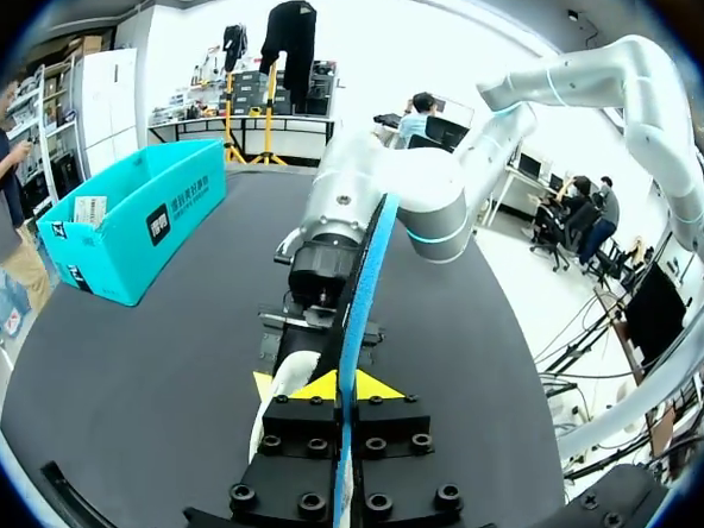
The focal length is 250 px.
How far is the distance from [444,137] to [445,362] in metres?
1.385

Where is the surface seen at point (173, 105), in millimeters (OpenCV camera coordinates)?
(-2241, -2059, 2093)

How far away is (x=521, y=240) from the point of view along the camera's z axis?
2.642m

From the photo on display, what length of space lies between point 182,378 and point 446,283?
1.521ft

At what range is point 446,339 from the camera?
0.356 meters

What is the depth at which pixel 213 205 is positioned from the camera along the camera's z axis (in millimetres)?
529

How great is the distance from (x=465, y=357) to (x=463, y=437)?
0.127 m

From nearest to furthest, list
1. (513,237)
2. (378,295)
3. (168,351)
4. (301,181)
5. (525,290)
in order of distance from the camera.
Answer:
(168,351) < (378,295) < (301,181) < (525,290) < (513,237)

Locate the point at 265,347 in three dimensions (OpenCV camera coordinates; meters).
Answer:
(-0.088, 0.085, 0.235)

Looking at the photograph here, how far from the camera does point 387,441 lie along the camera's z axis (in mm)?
66

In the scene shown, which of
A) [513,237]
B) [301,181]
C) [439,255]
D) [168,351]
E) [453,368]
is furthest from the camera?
[513,237]

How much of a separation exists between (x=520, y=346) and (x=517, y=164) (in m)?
3.038

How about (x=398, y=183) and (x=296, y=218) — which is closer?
(x=398, y=183)

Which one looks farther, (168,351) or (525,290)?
(525,290)

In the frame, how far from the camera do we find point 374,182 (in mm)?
307

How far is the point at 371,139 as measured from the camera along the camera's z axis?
0.340 metres

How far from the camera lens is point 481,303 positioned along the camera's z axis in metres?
0.432

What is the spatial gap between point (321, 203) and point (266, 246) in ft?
0.708

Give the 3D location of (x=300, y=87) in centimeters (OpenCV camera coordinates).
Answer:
(-40.9, -144.2, 164.5)

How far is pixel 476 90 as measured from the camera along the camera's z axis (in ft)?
7.209

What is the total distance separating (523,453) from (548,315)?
204.1 centimetres

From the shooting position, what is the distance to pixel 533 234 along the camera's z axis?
2766 mm

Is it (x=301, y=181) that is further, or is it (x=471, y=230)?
(x=301, y=181)
